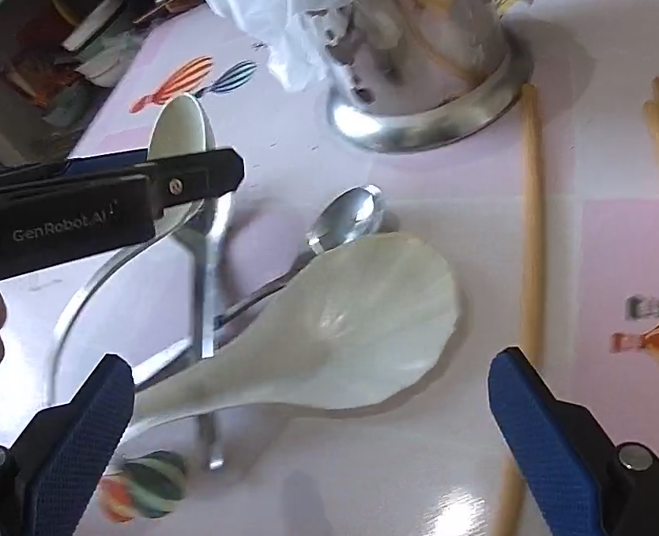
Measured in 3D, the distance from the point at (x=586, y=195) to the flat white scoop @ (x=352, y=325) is 10.3 cm.
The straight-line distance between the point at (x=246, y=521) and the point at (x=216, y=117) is 26.7 cm.
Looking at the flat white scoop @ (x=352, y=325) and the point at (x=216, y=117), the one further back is the point at (x=216, y=117).
